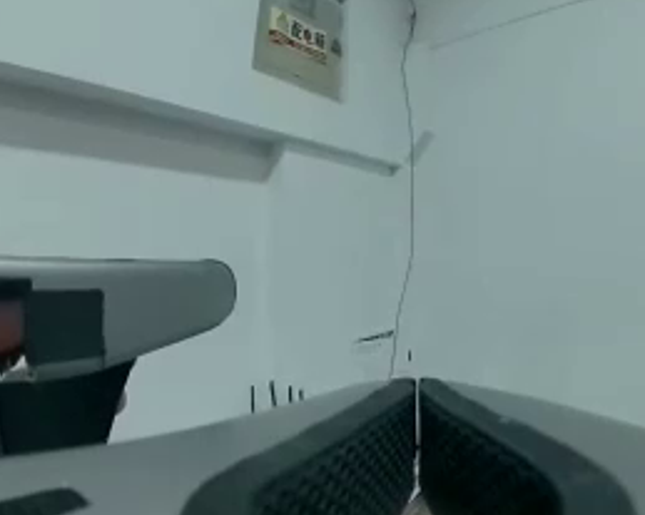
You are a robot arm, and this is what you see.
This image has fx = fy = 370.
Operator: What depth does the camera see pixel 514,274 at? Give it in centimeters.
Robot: Roughly 136.2 centimeters.
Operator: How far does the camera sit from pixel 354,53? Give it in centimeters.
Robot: About 140.8 centimeters from the camera.
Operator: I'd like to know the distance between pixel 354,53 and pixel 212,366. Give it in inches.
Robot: roughly 50.4 inches
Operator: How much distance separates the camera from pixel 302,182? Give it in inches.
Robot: It's 52.4 inches away.
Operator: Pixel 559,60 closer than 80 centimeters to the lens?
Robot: no
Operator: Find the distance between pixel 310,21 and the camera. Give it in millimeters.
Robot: Depth: 1289 millimeters.
